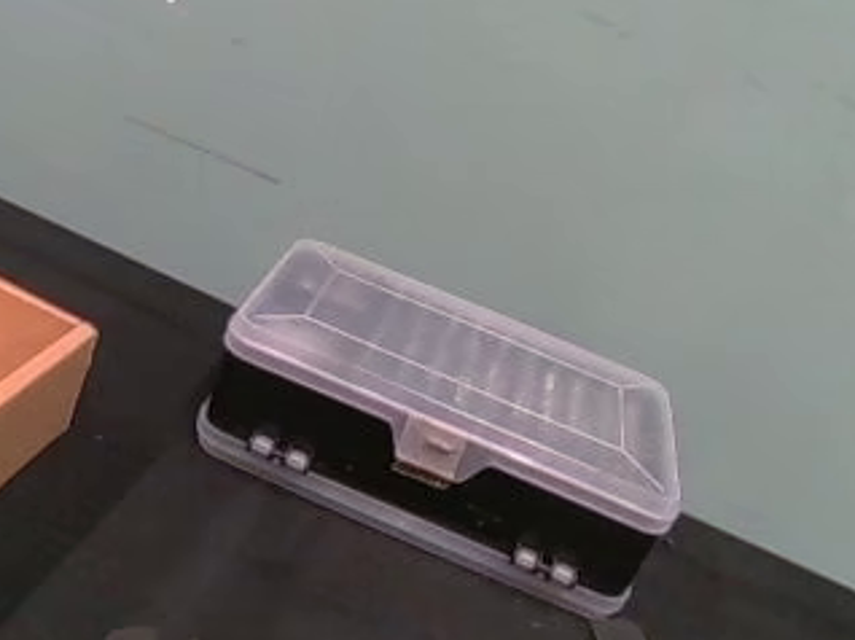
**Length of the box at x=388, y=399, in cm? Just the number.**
15.4

